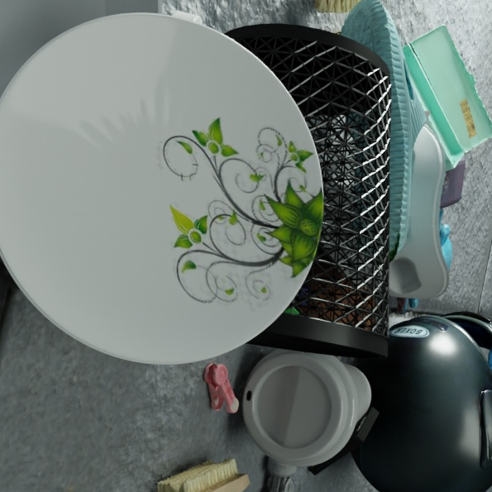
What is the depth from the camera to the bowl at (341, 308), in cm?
99.5
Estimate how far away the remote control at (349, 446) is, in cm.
103.5
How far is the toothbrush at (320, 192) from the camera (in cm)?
91.0
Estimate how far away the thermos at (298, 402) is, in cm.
91.2
